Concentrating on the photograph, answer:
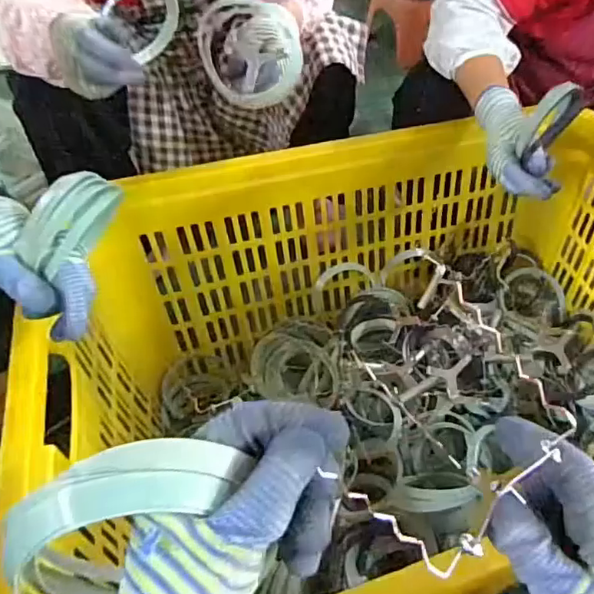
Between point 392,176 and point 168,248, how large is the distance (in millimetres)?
344

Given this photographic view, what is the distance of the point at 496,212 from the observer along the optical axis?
954mm

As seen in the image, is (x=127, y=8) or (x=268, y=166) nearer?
(x=268, y=166)

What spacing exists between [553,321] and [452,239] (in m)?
0.263

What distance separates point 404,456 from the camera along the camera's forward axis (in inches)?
31.99

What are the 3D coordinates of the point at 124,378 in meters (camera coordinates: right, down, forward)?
(-0.230, 0.112, 0.837)

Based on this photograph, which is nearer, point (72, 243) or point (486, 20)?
point (72, 243)

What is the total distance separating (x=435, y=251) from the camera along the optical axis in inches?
37.93

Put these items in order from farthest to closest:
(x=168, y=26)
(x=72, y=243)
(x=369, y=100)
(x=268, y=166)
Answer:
(x=369, y=100)
(x=268, y=166)
(x=168, y=26)
(x=72, y=243)

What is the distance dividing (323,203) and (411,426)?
0.361m

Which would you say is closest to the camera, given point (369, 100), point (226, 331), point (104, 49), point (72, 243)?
point (72, 243)

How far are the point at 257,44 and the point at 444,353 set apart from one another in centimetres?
54.0

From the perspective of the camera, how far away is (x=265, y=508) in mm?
239

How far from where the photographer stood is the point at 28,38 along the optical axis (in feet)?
2.564

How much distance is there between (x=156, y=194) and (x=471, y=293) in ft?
1.924

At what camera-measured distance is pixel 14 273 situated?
50.2 centimetres

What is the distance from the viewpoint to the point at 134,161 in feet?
3.365

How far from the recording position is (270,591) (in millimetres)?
695

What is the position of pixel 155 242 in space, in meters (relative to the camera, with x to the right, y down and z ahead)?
(-0.188, -0.077, 0.821)

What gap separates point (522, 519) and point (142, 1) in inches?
37.70

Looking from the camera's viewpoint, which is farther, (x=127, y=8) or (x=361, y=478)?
(x=127, y=8)

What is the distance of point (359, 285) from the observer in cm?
98.0

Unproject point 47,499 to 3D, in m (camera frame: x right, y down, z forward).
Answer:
(-0.101, 0.084, 0.260)
